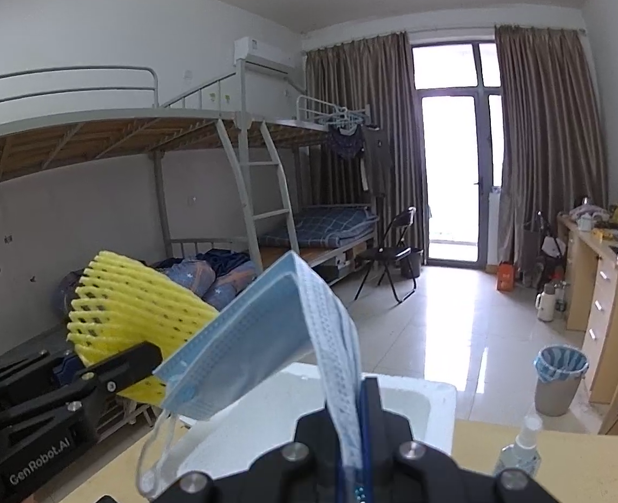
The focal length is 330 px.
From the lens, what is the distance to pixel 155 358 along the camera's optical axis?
0.162m

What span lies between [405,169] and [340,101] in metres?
1.136

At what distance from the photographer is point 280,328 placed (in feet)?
0.440

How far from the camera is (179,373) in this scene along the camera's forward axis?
5.15 inches

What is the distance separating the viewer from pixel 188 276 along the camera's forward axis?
1.499 metres

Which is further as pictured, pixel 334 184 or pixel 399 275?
pixel 334 184

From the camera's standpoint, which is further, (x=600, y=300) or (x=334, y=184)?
(x=334, y=184)

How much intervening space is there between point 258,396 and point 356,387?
17.7 cm

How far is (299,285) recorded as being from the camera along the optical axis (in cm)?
11.9

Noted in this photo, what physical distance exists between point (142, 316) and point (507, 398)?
170.1 centimetres

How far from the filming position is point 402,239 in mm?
2965

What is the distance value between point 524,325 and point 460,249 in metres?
1.545

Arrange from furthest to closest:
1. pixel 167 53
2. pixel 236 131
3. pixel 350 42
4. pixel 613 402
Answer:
1. pixel 350 42
2. pixel 167 53
3. pixel 236 131
4. pixel 613 402

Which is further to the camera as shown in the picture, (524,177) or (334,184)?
(334,184)

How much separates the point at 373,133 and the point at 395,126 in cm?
35.3

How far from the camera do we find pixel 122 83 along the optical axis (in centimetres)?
203.9

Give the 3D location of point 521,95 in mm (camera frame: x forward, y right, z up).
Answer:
(2554, 2015, 1666)

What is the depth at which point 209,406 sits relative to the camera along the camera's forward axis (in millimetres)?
134

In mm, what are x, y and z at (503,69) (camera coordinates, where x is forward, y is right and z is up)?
(2592, 1856, 1953)

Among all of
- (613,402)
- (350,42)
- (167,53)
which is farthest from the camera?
(350,42)

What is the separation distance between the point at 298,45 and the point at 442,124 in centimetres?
209.1

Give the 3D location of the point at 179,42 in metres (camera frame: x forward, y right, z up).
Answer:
(2.387, -1.206, 1.900)

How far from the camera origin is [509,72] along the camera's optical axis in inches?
101.13
